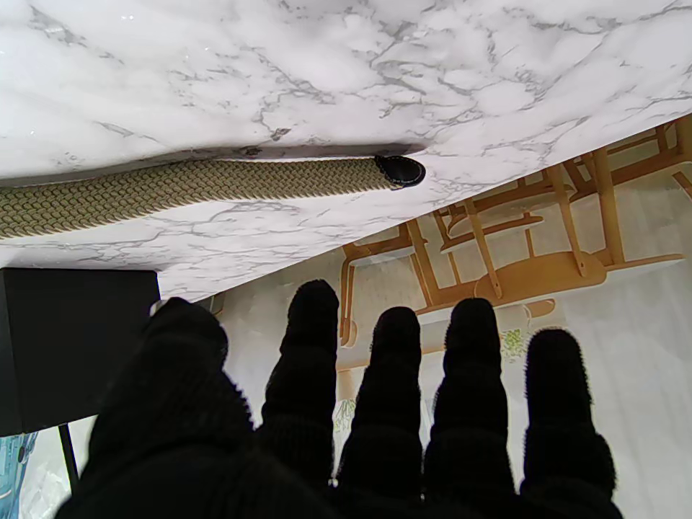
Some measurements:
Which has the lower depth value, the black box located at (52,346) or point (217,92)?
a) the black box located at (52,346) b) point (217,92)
b

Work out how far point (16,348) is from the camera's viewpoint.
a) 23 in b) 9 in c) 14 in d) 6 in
c

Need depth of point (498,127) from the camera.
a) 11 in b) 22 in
a

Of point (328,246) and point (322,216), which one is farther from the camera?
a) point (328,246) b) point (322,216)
a

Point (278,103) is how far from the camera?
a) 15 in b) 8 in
b

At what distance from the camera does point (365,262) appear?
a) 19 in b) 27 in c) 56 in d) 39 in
b

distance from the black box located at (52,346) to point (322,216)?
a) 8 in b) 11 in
b

